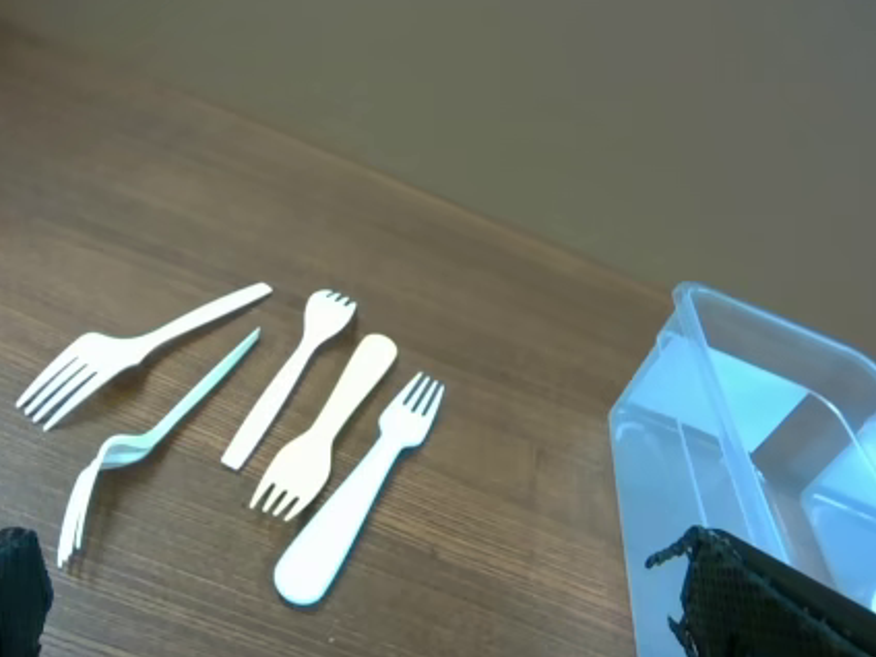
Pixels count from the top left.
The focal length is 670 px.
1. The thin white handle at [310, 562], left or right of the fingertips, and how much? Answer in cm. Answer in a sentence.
Relative to the jaws, the side-to-side position of the thin white handle at [310, 562] is 2.4 cm to the left.
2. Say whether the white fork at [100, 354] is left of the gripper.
yes
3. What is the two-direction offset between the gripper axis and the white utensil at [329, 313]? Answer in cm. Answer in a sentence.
The alignment correction needed for the white utensil at [329, 313] in the gripper's frame is 2.4 cm to the left and 10.2 cm down.
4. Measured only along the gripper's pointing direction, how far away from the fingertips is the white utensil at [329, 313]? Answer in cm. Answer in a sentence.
Measured along the approach axis, the fingertips are short of the white utensil at [329, 313] by 30.1 cm.
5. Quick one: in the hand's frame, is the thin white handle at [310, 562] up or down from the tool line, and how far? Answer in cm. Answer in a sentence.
For the arm to point straight at the thin white handle at [310, 562], its up/down shift in the gripper's own frame is 13.9 cm down.
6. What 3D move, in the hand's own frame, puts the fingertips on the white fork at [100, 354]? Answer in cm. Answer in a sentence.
Measured from the fingertips in the end effector's frame, the white fork at [100, 354] lies 12.6 cm to the left, 7.9 cm down and 20.6 cm forward.
